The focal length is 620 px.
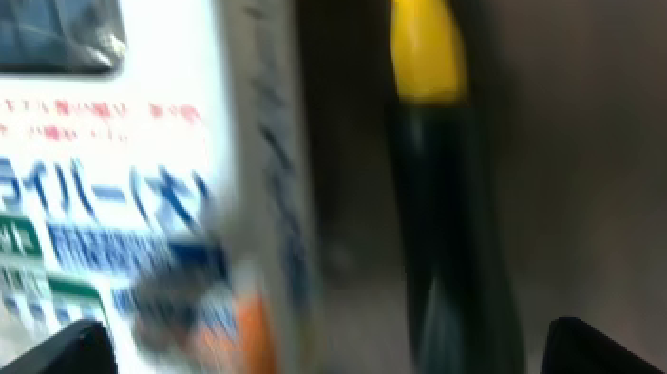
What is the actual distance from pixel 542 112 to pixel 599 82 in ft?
0.041

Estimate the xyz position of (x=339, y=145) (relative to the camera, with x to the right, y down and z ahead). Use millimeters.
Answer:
(1, -9, 134)

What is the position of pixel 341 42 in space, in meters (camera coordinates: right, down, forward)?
(0.002, -0.029, 0.124)

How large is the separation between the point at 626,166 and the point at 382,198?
0.172 feet

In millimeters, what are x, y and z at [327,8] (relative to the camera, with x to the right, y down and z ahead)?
(-1, -36, 121)

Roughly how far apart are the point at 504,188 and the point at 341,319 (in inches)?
2.05

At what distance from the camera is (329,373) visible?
0.164m

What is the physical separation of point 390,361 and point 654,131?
8.3 cm

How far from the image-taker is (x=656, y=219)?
0.458ft

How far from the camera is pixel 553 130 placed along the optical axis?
0.130 meters

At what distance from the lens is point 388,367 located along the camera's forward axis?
0.533 feet

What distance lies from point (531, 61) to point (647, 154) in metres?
0.034

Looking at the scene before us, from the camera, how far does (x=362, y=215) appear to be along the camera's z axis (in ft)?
0.465

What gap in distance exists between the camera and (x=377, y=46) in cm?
12.4

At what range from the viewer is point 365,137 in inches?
5.24

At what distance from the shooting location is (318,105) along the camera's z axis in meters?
0.130

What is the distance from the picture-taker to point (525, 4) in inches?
4.70

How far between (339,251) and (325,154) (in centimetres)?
2.5
